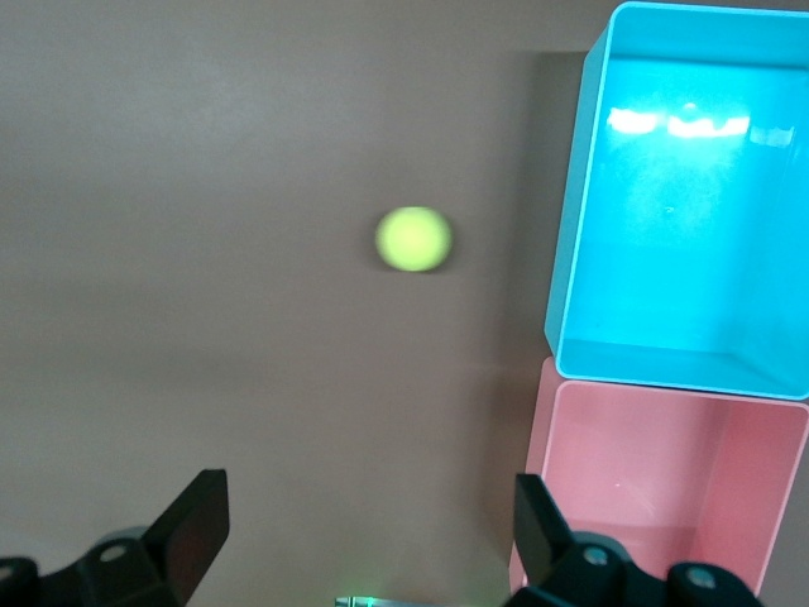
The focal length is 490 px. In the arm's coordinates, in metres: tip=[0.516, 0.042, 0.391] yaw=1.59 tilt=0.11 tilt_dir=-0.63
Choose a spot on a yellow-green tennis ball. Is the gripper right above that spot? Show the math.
Yellow-green tennis ball: at (413, 234)
Spot straight below the gripper: (418, 288)
Error right in the picture ≈ -0.004 m
Error up in the picture ≈ 0.060 m
Picture right, in the arm's axes = (cos(yaw), sin(yaw)) = (cos(1.59), sin(1.59)) = (-0.019, 1.000)
Picture up, in the arm's axes = (-sin(yaw), cos(yaw)) = (-1.000, -0.019)
Move = error right * picture right + error up * picture up = -0.004 * (-0.019, 1.000) + 0.060 * (-1.000, -0.019) = (-0.060, -0.005) m
Goal = tip + move = (0.516, 0.042) + (-0.060, -0.005) = (0.456, 0.037) m
Distance to move = sqrt((-0.060)^2 + (-0.005)^2) = 0.060 m
Lined up (within 0.02 m)? 0.060 >= 0.02, so no
